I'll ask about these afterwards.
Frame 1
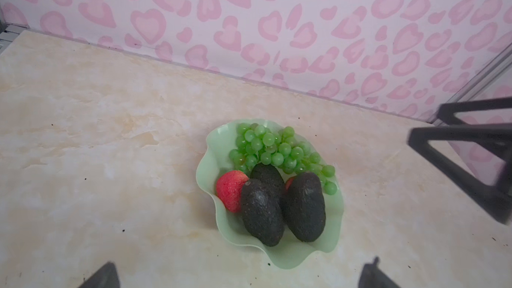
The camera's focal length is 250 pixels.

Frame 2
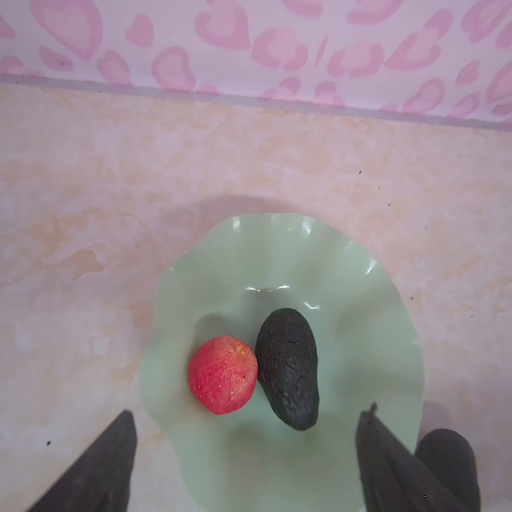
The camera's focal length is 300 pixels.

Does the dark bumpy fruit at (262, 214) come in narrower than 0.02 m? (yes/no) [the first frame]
no

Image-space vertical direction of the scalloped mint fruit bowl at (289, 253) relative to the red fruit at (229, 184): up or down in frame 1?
down

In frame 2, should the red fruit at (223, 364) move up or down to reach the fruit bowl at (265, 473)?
down

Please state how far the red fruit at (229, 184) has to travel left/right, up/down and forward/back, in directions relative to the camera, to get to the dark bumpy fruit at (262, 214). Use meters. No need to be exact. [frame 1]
right by 0.04, down by 0.03 and back by 0.04

